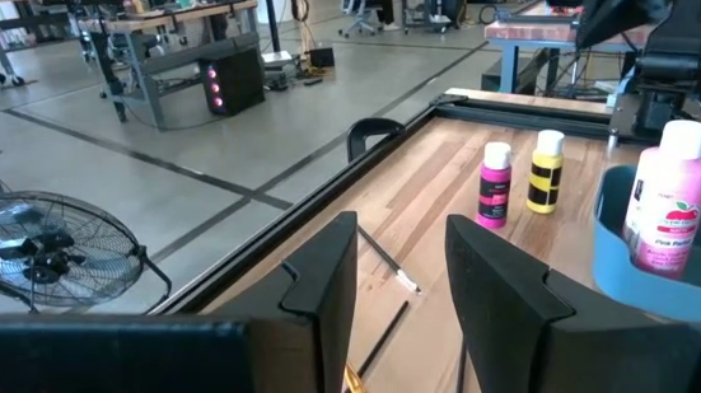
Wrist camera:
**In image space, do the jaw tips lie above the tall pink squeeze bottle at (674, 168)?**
no

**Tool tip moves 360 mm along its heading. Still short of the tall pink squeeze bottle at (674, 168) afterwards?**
no

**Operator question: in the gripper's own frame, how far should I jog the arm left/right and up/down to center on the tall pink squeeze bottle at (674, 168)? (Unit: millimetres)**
right 222 mm / down 50 mm

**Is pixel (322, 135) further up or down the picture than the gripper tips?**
up

